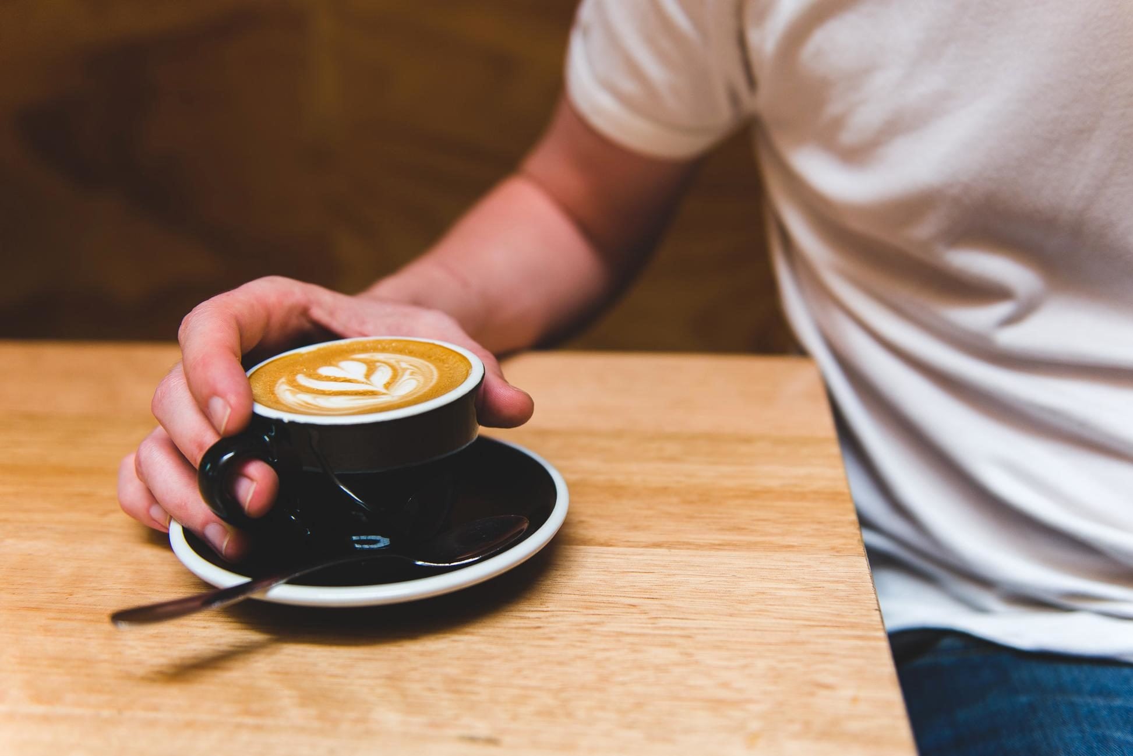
### How wide is the coffee cup at x=352, y=441 from the gripper's point of view (millimeters)? Roughly is fine. Use a full sentence.
In reality, the coffee cup at x=352, y=441 is 104 millimetres wide.

### Looking at this picture, how long is the black saucer at x=473, y=498 (millimeters)? Roughly is fine. Use a full sentence.
Lengthwise, the black saucer at x=473, y=498 comes in at around 139 millimetres.

### How far back from the lens is the metal teaspoon at x=423, y=555 (millimeters)? Roughly is fine. Use a full sentence.
The metal teaspoon at x=423, y=555 has a depth from the camera of 456 millimetres.

### How far is it from the black saucer at x=473, y=498 over to the coffee cup at x=352, y=441 (millimeters)? Roughly is fine. Use a full sentence.
The distance of the black saucer at x=473, y=498 from the coffee cup at x=352, y=441 is about 69 millimetres.

### What's the biggest dimension of the metal teaspoon at x=423, y=555 (millimeters)? Roughly is fine. Use a full sentence.
Judging from the image, the metal teaspoon at x=423, y=555 is about 144 millimetres long.

